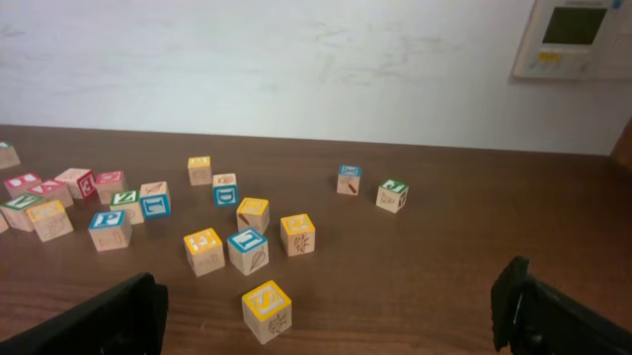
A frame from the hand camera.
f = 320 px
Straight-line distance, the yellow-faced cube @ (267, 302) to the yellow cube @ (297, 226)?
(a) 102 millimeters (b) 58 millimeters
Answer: (a)
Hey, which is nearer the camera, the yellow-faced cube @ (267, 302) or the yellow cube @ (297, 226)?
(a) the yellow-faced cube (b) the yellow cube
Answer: (a)
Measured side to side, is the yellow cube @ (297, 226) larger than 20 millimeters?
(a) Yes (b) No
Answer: (a)
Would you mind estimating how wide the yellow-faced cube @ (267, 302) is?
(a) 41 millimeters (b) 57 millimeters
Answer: (a)
